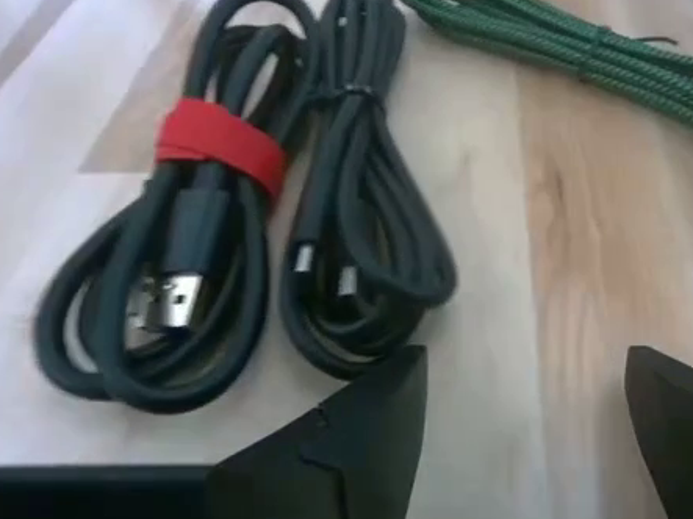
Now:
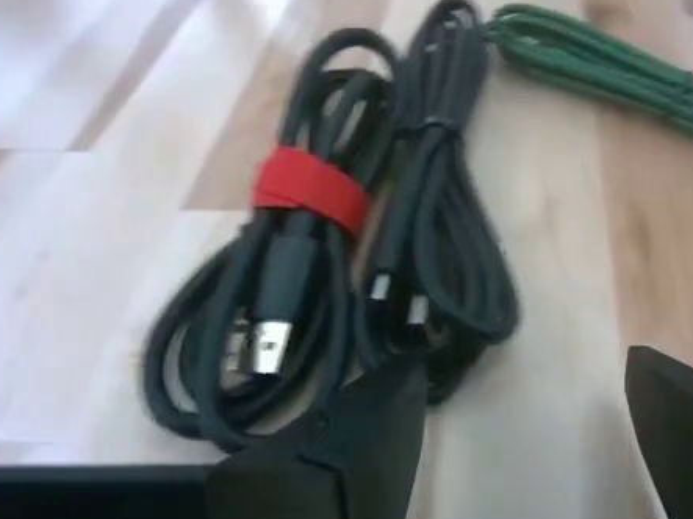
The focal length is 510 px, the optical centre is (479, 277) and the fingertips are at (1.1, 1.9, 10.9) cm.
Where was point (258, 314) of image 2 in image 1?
[166, 268]
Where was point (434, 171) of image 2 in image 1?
[355, 140]
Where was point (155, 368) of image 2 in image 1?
[51, 331]
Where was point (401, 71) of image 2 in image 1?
[314, 32]
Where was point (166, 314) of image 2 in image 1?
[61, 278]
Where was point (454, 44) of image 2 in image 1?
[368, 16]
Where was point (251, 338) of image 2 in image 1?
[158, 293]
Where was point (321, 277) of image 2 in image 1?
[234, 228]
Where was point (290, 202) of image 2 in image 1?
[197, 154]
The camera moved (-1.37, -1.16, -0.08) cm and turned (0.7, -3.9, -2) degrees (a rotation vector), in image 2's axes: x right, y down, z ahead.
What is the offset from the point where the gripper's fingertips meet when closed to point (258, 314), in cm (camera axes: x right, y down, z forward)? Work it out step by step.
In image 1: (166, 268)
Lens distortion: small
Corrected for the turn = (166, 268) rotated by (-0.7, 3.9, 2) degrees = (212, 265)
Shift in y = 265 - 314 = -49 px
Pixels from centre = 265 - 277 = -12 px
Depth = (focal length * move down - pixels from centre * move ahead) / shift = (510 * (-1.16) - (-12) * (-0.08)) / (-49) = (-591.6 - 0.96) / (-49) = -592.56 / (-49) = 12.1 cm
Right of the camera = (x - centre x) * depth / focal length = (258 - 479) * 12.1 / 510 = -5.2 cm
Down from the camera = (y - centre y) * depth / focal length = (314 - 277) * 12.1 / 510 = 0.9 cm
From the fingertips = (right, down, depth) - fingertips = (-5.2, 0.9, 12.1) - (1.1, 1.9, 10.9) = (-6.3, -1.0, 1.2) cm
Would closing now pinch that exact spot? no
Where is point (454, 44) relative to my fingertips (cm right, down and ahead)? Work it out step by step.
In image 1: (368, 16)
Lens distortion: small
Corrected for the turn = (368, 16) rotated by (-0.7, 3.9, 2) degrees = (413, 24)
Shift in x = 413 - 454 = -41 px
Pixels from centre = 413 - 479 = -66 px
Depth = (focal length * move right - pixels from centre * move ahead) / shift = (510 * (-1.37) - (-66) * (-0.08)) / (-41) = (-698.7 - 5.28) / (-41) = -703.98 / (-41) = 17.2 cm
Right of the camera = (x - centre x) * depth / focal length = (454 - 479) * 17.2 / 510 = -0.8 cm
Down from the camera = (y - centre y) * depth / focal length = (44 - 277) * 17.2 / 510 = -7.9 cm
From the fingertips = (right, down, depth) - fingertips = (-0.8, -7.9, 17.2) - (1.1, 1.9, 10.9) = (-1.9, -9.8, 6.3) cm
Would closing now pinch that exact spot? no
